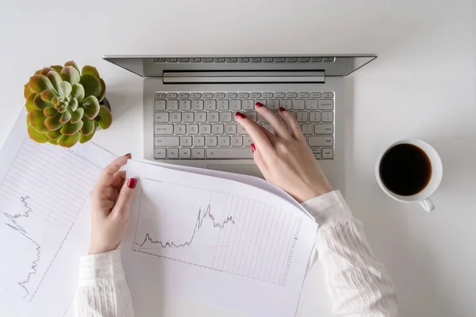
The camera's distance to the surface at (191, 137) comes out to 64.6 cm.
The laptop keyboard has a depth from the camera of 64.6 cm.
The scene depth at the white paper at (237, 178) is 63.5 cm.
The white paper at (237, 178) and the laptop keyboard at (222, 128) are 7.6 cm apart.
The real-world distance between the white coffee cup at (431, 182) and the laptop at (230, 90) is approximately 31.2 cm.
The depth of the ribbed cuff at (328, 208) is 61.5 cm.
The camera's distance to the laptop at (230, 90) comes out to 64.0 cm.
